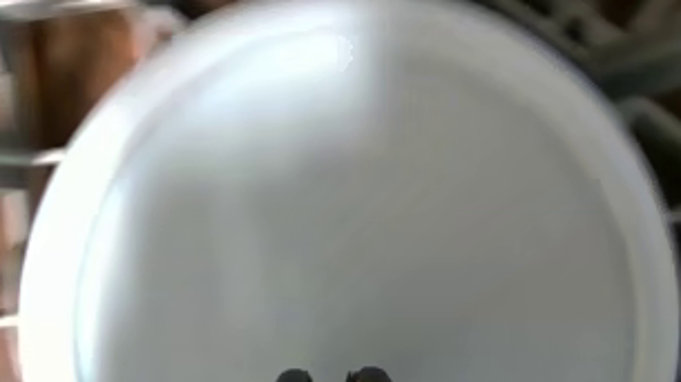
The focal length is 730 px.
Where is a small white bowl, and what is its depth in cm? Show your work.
Location: (351, 193)
Edge pixels: (25, 268), (675, 268)
Size in the image = 675 - 25 = 650 px
Physical size ≈ 9.4 cm
Depth = focal length · physical size / size in the image = 730 · 9.4 / 650 = 10.6 cm
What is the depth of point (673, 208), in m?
0.189
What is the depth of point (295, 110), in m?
0.104
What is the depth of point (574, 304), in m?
0.106
